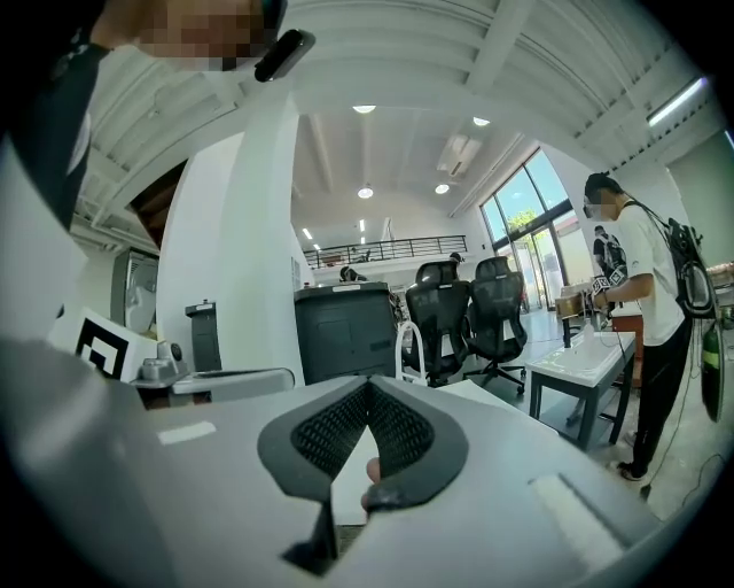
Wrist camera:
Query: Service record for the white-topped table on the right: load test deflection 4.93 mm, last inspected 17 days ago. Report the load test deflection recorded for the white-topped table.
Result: 4.93 mm
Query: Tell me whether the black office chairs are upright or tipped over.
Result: Upright
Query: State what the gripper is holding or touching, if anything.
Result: The gripper does not appear to be holding an object, though what looks like a fingertip is visible between its jaws.
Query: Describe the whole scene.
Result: This is a wide fisheye view of a bright, white-walled indoor space with a high ceiling, a railed upper level and tall windows. Black mesh office chairs and a large dark bin-like container stand in the middle, and on the right a person in a white T-shirt and dark cap works at a small table. A dark two-jawed gripper with textured inner surfaces is in the foreground.
Query: What's the depth of the spot near (344, 327) in this frame?
Result: 0.80 m
